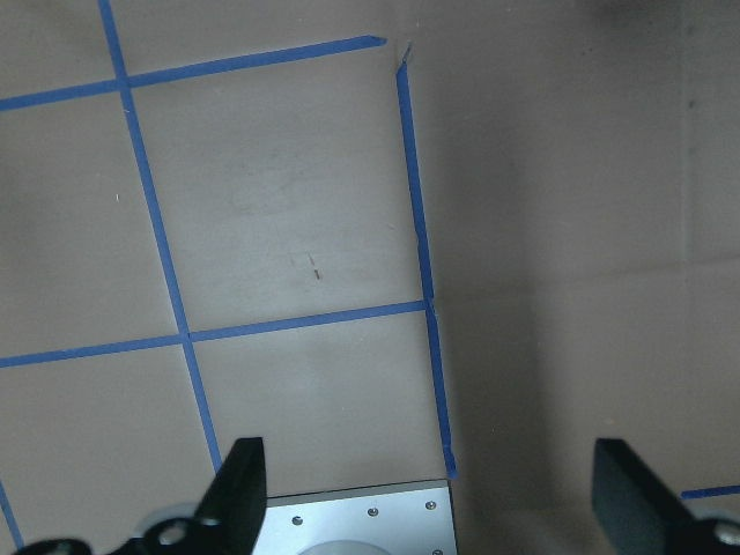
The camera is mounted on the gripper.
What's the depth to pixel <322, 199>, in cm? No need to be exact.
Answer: Roughly 48 cm
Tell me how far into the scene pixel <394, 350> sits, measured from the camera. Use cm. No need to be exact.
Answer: Roughly 51 cm
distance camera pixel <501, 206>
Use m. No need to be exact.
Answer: Roughly 0.48 m
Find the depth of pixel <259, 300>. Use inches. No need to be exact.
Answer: Roughly 20 in
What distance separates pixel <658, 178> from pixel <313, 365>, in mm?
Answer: Roughly 358 mm
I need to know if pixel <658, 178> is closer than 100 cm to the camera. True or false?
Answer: True
